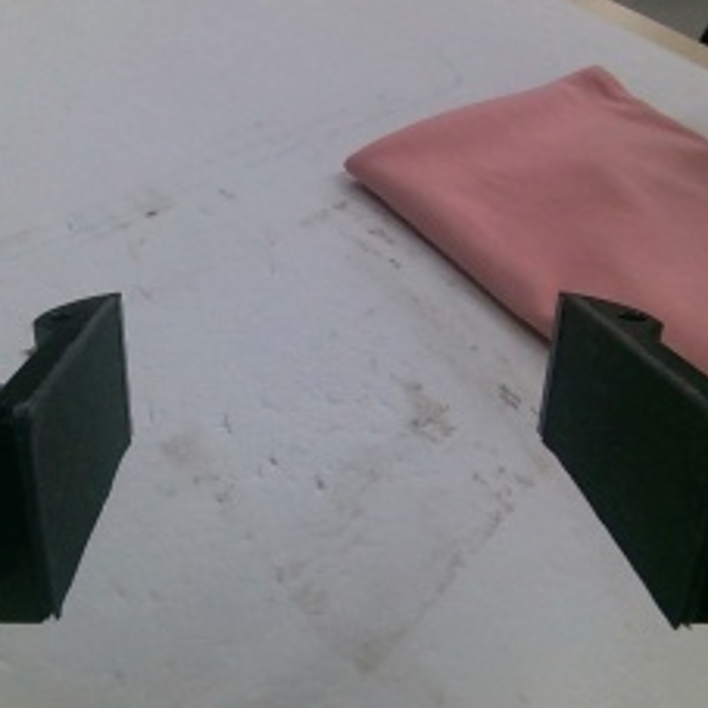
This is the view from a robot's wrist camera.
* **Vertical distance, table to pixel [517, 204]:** 16 millimeters
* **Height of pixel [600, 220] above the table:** 21 millimeters
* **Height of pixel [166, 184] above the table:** 0 millimeters
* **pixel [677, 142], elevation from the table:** 31 millimeters
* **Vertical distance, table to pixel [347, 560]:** 0 millimeters
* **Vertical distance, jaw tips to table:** 71 millimeters
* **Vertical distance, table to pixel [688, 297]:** 22 millimeters
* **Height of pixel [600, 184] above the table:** 25 millimeters
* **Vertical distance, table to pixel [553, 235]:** 16 millimeters
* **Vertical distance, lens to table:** 155 millimeters
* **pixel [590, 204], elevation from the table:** 22 millimeters
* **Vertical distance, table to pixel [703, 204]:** 27 millimeters
